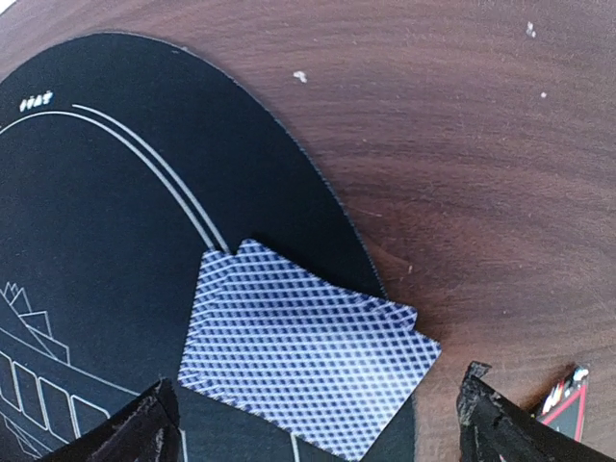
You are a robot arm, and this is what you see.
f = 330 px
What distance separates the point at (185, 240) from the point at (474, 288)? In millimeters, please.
117 millimetres
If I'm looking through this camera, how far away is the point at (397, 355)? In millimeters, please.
112 millimetres
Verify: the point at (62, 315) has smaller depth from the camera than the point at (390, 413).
Nope
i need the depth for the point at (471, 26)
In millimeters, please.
115 millimetres
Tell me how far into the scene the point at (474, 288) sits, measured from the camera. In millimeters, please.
113 millimetres
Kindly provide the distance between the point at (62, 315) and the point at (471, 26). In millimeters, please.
253 millimetres
